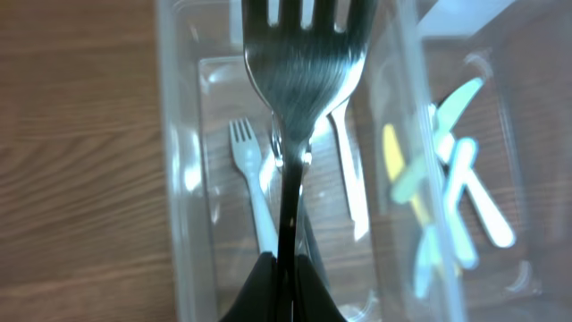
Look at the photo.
Operator: Tell me the distance from the viewpoint to the surface at (108, 170). (Unit: centimetres) Round it.
Robot: Its depth is about 27 centimeters.
Operator: Tell me the distance from the viewpoint to the surface at (202, 52). (Unit: centimetres) Round it.
Robot: Its depth is about 27 centimeters.
Operator: Tell me the distance from the viewpoint to the surface at (382, 72). (Unit: centimetres) Round it.
Robot: Its depth is about 33 centimeters.
Operator: Tell me the distance from the viewpoint to the surface at (289, 40). (Unit: centimetres) Round it.
Robot: Its depth is about 8 centimeters.
